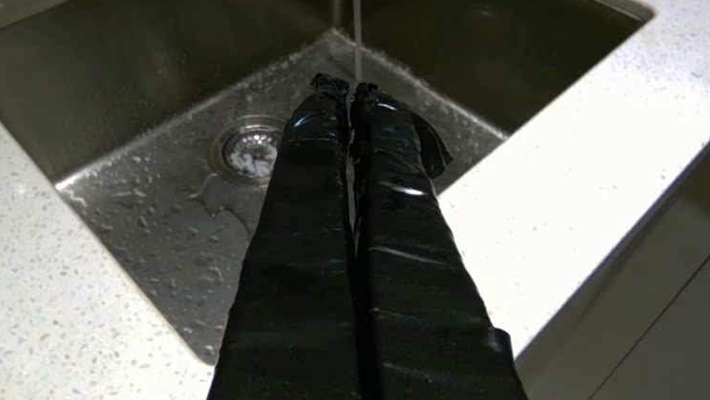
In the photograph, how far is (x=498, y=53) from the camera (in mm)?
720

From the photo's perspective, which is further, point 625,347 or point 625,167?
point 625,347

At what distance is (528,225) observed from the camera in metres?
0.401

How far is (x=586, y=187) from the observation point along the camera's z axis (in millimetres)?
422

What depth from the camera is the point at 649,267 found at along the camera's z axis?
2.479 feet

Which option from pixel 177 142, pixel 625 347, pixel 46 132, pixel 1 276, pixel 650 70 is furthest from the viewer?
pixel 625 347

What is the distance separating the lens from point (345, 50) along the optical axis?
2.767ft

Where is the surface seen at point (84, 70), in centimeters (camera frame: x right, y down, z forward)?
(-28.0, -13.4, 60.6)

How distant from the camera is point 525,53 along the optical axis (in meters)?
0.694

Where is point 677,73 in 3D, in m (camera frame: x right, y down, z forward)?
(0.248, -0.099, 0.501)

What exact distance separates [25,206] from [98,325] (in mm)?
109

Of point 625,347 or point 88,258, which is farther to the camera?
point 625,347

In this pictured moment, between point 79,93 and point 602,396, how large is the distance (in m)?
0.842

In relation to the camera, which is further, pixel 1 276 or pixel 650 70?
pixel 650 70

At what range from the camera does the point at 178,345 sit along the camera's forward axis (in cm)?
32.7

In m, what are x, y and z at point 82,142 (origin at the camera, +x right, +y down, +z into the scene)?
(-0.302, -0.062, 0.652)

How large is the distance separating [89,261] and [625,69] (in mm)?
419

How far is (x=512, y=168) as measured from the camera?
431 millimetres

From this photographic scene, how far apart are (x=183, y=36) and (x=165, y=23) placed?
0.108 feet

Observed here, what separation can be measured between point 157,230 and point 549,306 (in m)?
0.419

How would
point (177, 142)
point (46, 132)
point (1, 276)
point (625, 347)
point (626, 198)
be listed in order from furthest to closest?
point (625, 347) → point (177, 142) → point (46, 132) → point (626, 198) → point (1, 276)

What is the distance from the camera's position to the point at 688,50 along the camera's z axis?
521 millimetres

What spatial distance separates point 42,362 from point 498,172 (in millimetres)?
302
